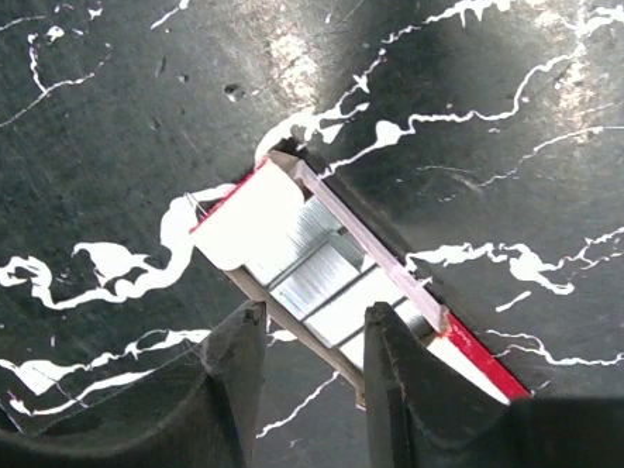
Question: Is the point at (595, 116) located more distant from the camera compared to the point at (273, 391)? True or false?
Answer: false

Question: Give me the range from the camera to the point at (395, 81). Measure in centimeters.
Answer: 15.8

Question: I'm wondering how far the point at (595, 116) is from the point at (261, 54). Measure in centimeters.
Answer: 8.8

Question: Tell me the distance from the viewpoint to the point at (517, 303). Measure in centimeters.
Answer: 18.0

Question: How long would a straight line from the point at (273, 391) to the point at (496, 119) be (centimeters)?
Answer: 11.7

Question: i need the depth for the point at (502, 9)
Measure in centimeters.
Answer: 14.6

Question: Estimate how far from the lens the point at (261, 54) is. Measure in centimeters.
Answer: 16.1

